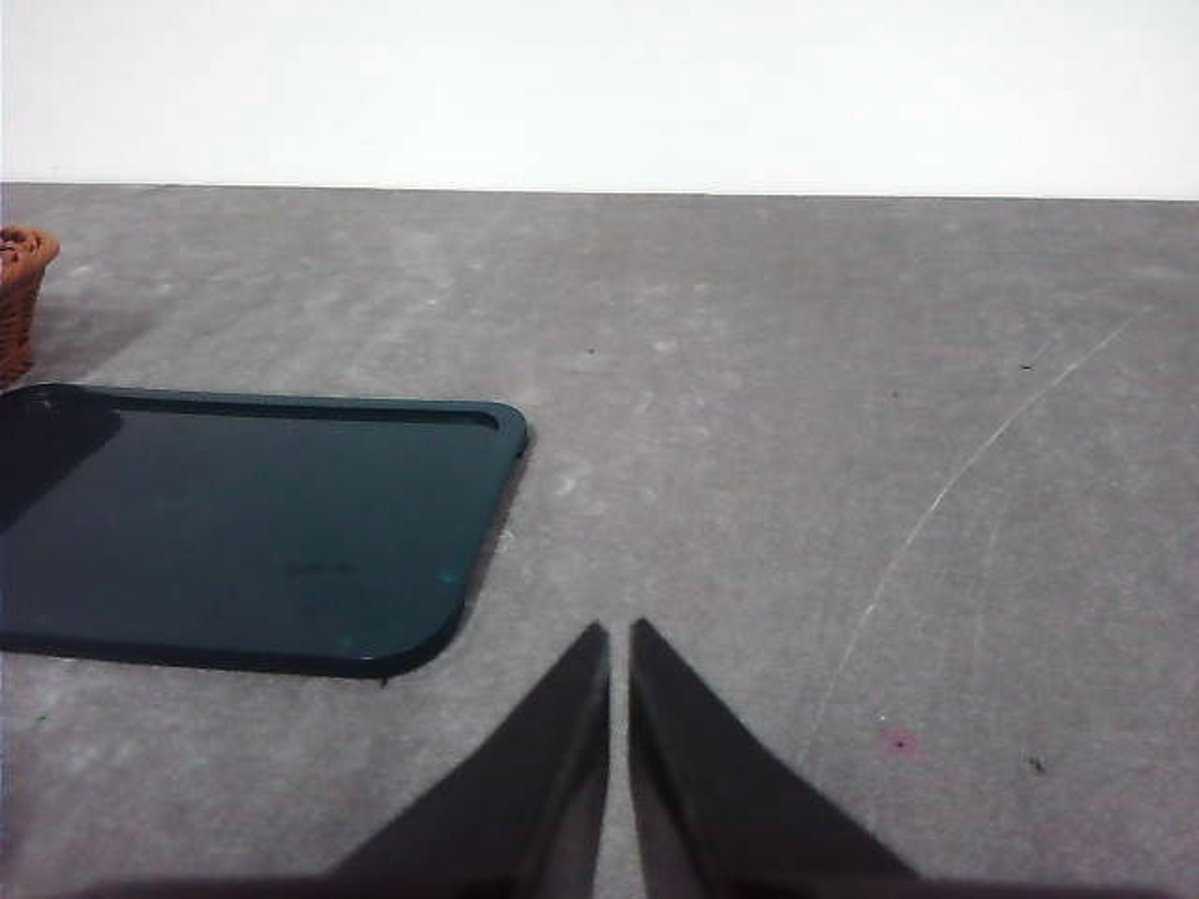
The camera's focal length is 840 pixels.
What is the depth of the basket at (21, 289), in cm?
44.9
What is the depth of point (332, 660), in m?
0.271
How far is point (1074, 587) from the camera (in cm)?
29.9
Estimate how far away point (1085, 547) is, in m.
0.316
